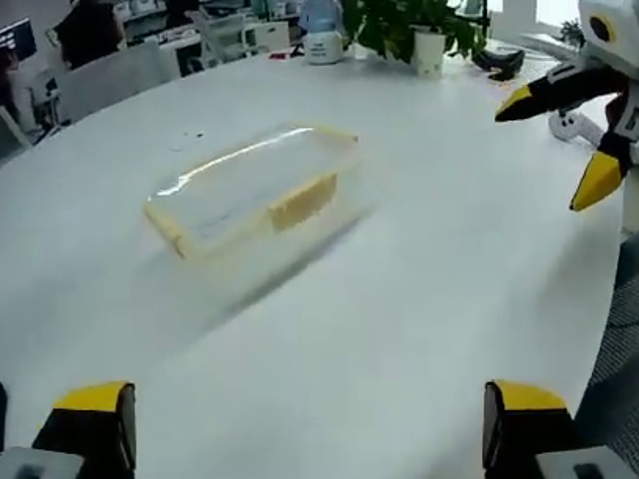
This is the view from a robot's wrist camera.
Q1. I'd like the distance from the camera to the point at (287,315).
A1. Roughly 23.9 centimeters from the viewpoint.

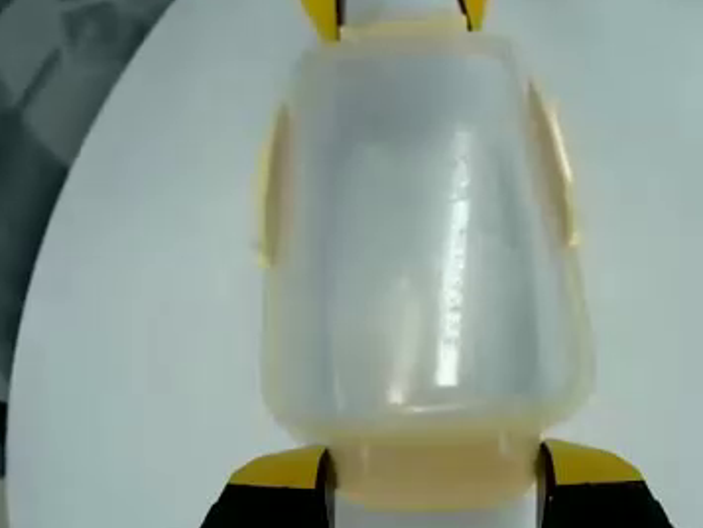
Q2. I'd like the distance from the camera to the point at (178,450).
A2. Roughly 19.6 centimeters from the viewpoint.

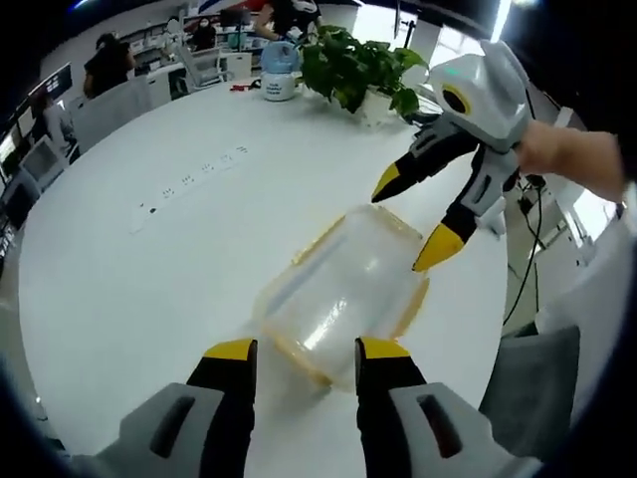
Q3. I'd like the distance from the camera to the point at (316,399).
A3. Roughly 16.9 centimeters from the viewpoint.

